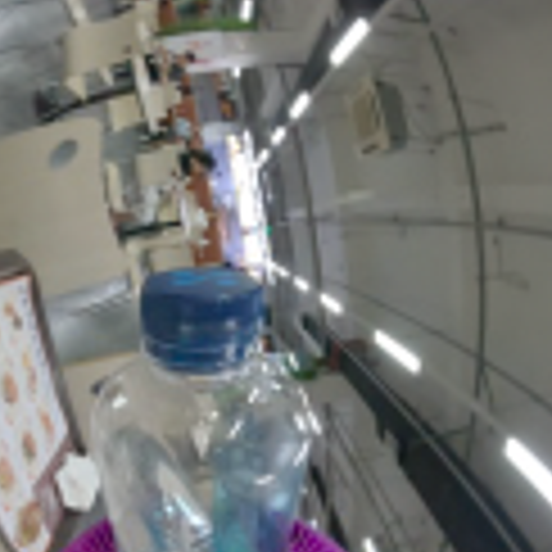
### Quick one: depth of the spot at (2,101)?
1.85 m.

### camera to the spot at (61,219) distance pls
0.67 m.

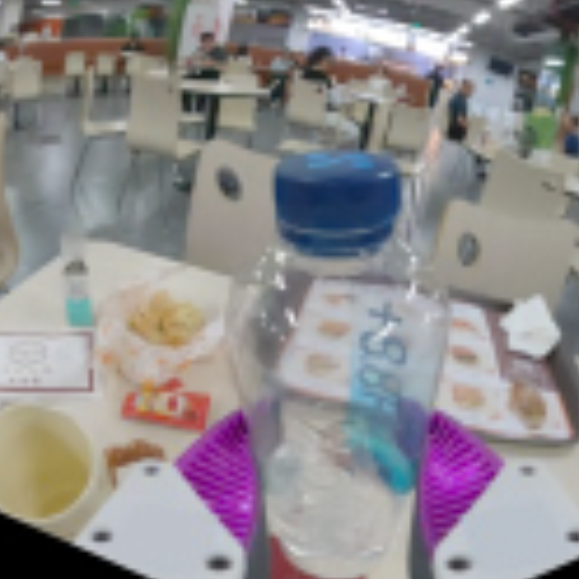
### Quick one: depth of the spot at (324,123)?
3.38 m.

### camera to the spot at (543,25) distance pls
4.99 m.

